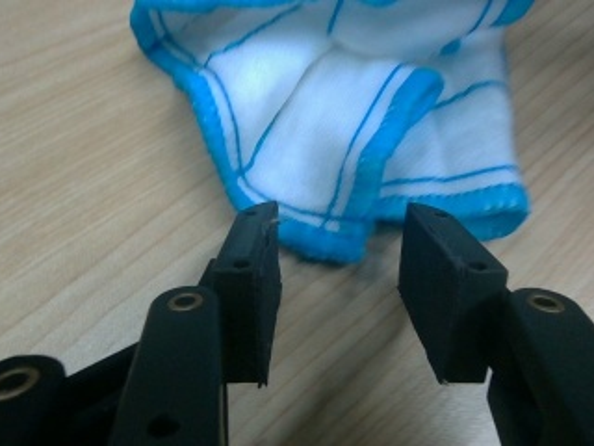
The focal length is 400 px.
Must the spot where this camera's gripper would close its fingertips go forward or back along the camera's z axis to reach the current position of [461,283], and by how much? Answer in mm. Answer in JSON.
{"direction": "back", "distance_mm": 46}

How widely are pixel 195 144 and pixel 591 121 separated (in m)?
0.14

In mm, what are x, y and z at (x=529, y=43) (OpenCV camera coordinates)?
(92, -71, 156)

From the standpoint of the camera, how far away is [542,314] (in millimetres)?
62

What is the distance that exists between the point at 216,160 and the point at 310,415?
69 mm

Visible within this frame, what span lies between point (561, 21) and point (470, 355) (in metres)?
0.16

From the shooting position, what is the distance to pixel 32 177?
13.1 centimetres

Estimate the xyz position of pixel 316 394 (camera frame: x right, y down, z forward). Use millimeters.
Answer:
(5, 42, 99)

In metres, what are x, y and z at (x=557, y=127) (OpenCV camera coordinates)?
(0.090, -0.033, 0.136)

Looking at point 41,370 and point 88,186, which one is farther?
point 88,186

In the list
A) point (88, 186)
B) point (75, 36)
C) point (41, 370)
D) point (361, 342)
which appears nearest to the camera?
point (41, 370)

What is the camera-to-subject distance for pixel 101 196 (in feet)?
0.42

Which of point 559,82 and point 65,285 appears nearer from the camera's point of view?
point 65,285

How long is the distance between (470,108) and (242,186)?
7.2 cm

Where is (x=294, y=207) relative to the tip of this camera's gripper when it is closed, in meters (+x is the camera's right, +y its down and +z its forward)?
(-0.013, -0.012, 0.001)

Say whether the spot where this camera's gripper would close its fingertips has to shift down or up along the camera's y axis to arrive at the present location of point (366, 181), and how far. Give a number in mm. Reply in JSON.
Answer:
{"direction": "up", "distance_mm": 18}

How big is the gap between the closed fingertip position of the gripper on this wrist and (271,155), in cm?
3.5

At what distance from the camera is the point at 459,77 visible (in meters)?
0.13

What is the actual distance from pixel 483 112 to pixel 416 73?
0.02 metres

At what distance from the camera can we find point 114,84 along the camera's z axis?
0.15m

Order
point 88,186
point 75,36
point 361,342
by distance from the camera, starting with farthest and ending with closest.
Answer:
1. point 75,36
2. point 88,186
3. point 361,342

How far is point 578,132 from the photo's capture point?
0.443 feet

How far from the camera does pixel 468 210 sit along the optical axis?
0.337 feet

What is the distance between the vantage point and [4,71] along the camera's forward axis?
15.4cm

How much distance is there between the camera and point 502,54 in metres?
0.13

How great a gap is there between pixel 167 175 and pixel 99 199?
22mm

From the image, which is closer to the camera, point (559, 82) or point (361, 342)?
point (361, 342)
